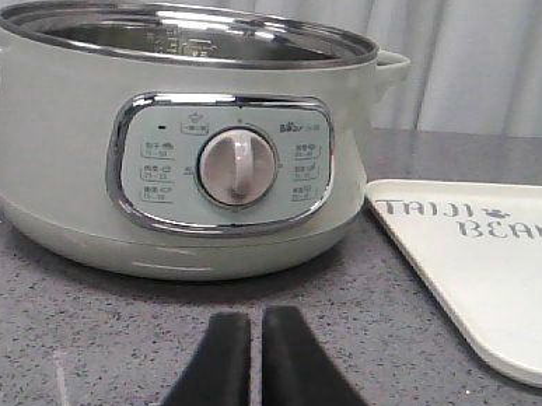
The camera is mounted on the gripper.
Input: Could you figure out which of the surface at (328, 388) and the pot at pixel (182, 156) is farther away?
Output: pot at pixel (182, 156)
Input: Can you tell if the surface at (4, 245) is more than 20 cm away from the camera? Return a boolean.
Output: True
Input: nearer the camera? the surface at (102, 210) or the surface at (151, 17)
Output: surface at (102, 210)
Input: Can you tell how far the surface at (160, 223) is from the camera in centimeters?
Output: 35.2
